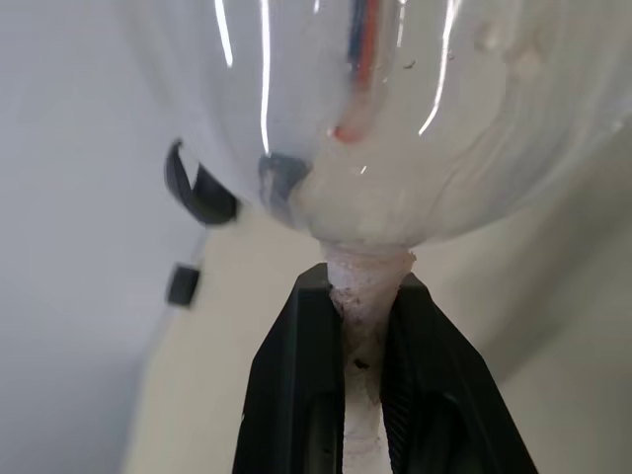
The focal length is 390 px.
What's the camera's distance to the point at [379, 371]? (in cm) Digits only. -> 7.6
Distance from the point at [359, 300] to the point at [357, 324]? (in cm) Digits only. -> 0.5
How much distance separates the camera from the point at [337, 278]? (in cm) Digits only. -> 7.0
What's the distance from my viewpoint to the point at [359, 300]? (in cm) Digits only. -> 6.9
Does the point at [374, 406] lie beyond 13 cm of the camera? Yes or no? -> no
